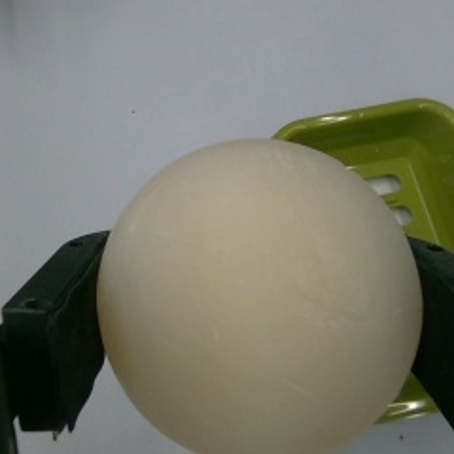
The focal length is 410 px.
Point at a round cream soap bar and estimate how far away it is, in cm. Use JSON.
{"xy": [260, 301], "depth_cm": 7.0}
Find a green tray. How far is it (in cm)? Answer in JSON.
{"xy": [403, 142], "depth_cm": 20.2}
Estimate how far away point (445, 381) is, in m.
0.076
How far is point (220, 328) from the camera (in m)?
0.071
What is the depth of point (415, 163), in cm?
20.4
